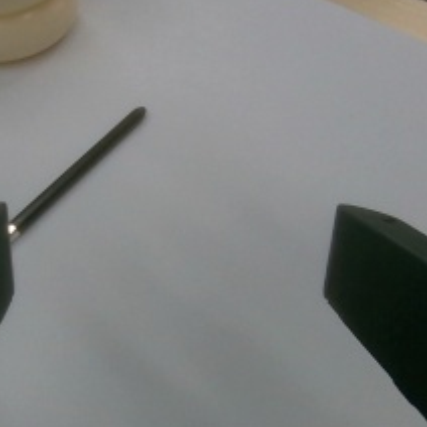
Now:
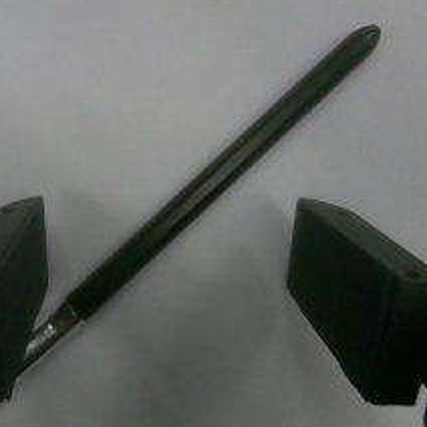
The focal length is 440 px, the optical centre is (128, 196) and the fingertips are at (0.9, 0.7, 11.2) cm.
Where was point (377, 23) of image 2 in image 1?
[145, 105]
